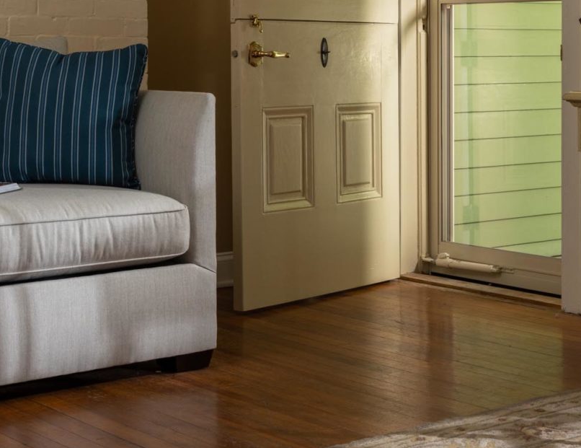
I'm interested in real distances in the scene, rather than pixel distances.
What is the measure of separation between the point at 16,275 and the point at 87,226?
220 millimetres

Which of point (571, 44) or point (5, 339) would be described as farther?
point (571, 44)

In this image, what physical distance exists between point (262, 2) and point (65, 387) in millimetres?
1532

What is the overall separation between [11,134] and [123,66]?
1.23ft

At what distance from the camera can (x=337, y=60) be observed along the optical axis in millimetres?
4579

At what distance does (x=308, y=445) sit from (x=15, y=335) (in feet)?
2.80

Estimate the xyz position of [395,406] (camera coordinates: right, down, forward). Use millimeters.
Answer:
(257, 447, 3125)

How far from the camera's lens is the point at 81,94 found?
3641 mm

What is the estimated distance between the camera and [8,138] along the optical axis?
368 centimetres

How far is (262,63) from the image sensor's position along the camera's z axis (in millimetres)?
4285

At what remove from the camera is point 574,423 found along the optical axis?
294cm

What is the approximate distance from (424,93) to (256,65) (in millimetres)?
998

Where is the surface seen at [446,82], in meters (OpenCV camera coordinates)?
(0.62, -0.56, 5.00)

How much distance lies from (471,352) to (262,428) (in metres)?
0.97

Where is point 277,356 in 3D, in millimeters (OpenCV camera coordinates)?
(-36, 385, 3720)

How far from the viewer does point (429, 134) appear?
5052 millimetres

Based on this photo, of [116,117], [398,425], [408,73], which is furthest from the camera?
[408,73]

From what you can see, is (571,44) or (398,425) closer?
(398,425)

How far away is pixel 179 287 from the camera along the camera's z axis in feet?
11.5

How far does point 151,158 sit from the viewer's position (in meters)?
3.62

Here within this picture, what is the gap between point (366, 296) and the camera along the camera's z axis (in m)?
4.67

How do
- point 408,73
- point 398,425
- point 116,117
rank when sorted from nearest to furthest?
point 398,425 < point 116,117 < point 408,73
